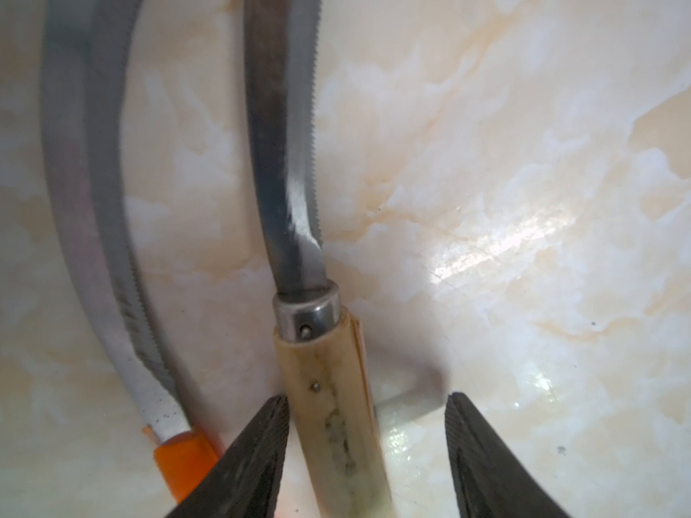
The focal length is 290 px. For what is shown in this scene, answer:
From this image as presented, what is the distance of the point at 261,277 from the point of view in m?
0.08

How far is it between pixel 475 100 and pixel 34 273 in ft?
0.38

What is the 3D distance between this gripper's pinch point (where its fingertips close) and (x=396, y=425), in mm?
14

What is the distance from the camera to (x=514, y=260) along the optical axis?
0.268ft

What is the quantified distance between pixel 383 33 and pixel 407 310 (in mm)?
66

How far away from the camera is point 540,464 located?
111mm

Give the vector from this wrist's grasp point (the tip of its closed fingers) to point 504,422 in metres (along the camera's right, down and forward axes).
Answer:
(0.051, 0.008, 0.006)

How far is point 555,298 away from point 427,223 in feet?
0.16

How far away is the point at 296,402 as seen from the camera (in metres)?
0.07

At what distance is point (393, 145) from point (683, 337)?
12.0 centimetres

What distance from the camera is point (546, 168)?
0.07m

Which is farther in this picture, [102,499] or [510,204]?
[102,499]

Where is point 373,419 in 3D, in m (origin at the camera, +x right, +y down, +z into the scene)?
(0.008, 0.042, 0.082)

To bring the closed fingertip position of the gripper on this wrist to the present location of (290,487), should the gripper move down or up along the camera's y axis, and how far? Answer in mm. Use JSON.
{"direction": "down", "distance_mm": 29}

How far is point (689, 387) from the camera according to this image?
0.10 m

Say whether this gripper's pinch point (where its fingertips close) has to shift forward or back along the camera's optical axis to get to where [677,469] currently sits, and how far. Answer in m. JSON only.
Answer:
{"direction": "forward", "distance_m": 0.020}

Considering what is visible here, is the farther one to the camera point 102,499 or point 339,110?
point 102,499

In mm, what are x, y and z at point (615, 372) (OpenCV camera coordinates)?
(96, 38, 98)

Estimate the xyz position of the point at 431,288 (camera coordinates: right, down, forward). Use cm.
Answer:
(2.6, 0.8, 8.4)

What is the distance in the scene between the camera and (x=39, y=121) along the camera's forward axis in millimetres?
66

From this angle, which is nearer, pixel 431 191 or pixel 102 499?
pixel 431 191

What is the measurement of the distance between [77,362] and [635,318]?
0.17 meters

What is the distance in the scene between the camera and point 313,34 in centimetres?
6.0

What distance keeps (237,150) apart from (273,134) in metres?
0.01

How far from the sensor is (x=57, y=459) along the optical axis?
97mm
